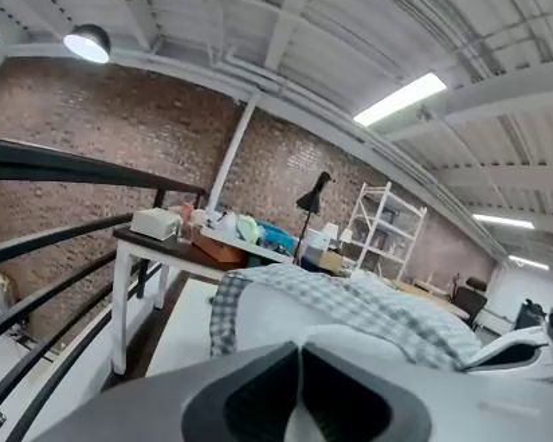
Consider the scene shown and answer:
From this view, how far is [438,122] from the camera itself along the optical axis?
71.32 inches

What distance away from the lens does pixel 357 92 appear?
2.48m

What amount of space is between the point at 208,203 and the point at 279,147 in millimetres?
1323

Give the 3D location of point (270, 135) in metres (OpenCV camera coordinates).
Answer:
(-0.100, -1.283, 2.961)

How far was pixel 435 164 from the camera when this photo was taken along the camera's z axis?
321.1 centimetres

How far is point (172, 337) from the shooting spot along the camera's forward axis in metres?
0.29

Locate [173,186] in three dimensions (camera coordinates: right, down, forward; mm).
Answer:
(-754, -266, 1433)

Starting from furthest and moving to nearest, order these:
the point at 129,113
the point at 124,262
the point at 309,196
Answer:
the point at 129,113 > the point at 309,196 > the point at 124,262

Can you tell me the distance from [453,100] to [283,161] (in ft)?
7.58

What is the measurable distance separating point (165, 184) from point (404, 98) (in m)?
2.05

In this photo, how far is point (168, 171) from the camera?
8.986ft

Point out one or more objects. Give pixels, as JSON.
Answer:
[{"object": "wall", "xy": [101, 113]}]

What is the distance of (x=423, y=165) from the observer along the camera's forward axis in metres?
3.48

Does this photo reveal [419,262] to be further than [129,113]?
Yes

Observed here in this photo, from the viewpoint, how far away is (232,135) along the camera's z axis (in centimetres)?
287.1

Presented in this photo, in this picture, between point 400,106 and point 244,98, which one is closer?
point 400,106

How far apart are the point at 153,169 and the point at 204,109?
1.12m

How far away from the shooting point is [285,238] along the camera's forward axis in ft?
3.72
